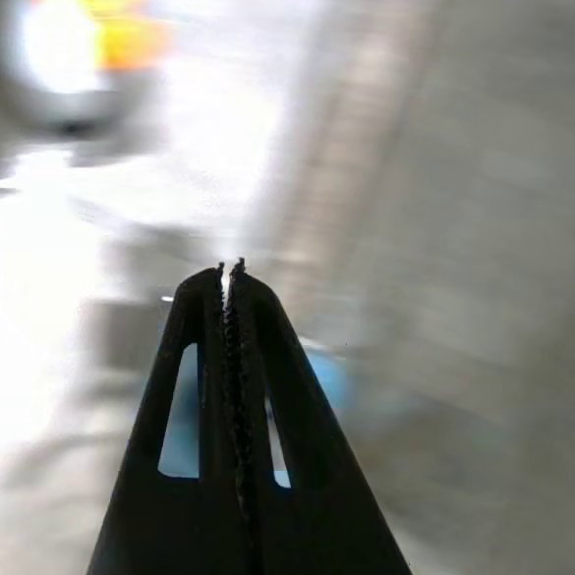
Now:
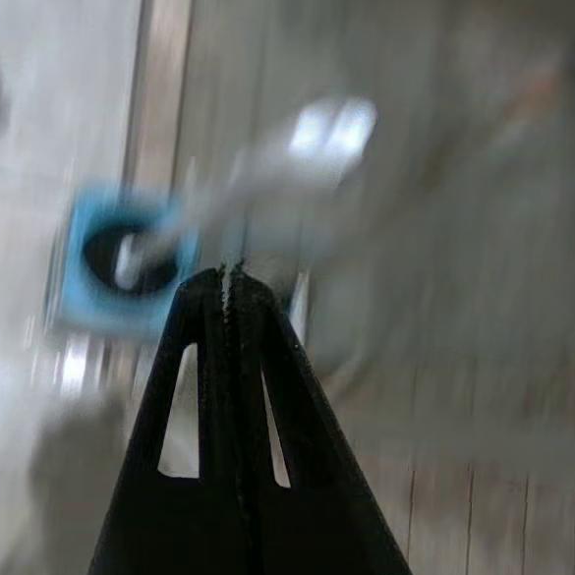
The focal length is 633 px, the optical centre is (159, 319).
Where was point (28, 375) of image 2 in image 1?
[95, 434]
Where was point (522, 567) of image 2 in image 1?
out of view
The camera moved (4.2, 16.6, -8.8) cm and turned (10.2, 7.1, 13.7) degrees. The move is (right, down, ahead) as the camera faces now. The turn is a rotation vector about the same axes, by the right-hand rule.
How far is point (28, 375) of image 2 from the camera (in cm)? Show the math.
In image 1: (95, 434)
Lens distortion: small
Without the rotation = (95, 434) rotated by (-10.2, -7.1, -13.7) degrees = (55, 581)
Shift in y = 581 - 375 = 206 px
Pixels from centre = 581 - 319 = 262 px
Depth = (focal length * move down - pixels from centre * move ahead) / shift = (633 * 16.6 - 262 * (-8.8)) / 206 = (10507.8 - (-2305.6)) / 206 = 12813.4 / 206 = 62.2 cm
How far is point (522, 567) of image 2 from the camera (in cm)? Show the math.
In image 1: out of view, so can't triangulate
Estimated depth: about 74.8 cm
